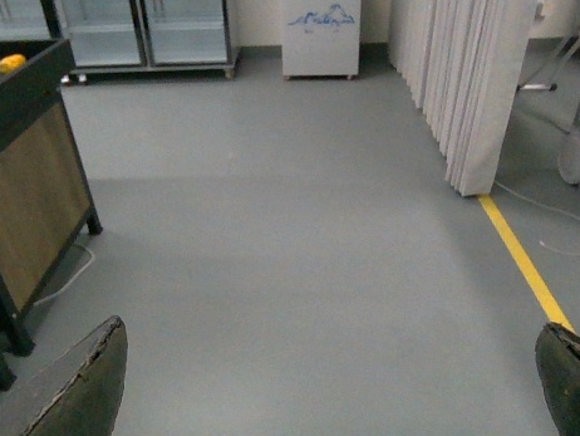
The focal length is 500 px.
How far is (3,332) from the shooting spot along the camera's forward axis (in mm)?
1237

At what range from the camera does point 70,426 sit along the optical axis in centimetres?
7.7

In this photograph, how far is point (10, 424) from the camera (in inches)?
2.73

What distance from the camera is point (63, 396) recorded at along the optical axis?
0.247ft

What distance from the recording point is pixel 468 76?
6.054ft
